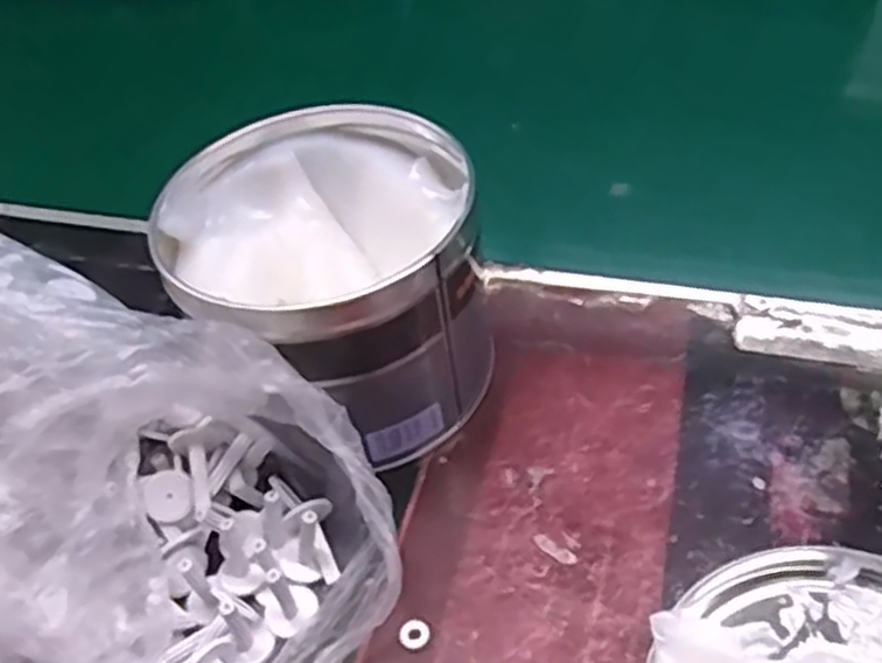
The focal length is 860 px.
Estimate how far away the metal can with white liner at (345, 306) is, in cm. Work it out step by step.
Edge pixels: (376, 105), (376, 470)
True size: about 15.9 cm
Apparent size = 470 - 105 = 365 px
Depth = focal length * true size / apparent size = 860 * 15.9 / 365 = 37.5 cm
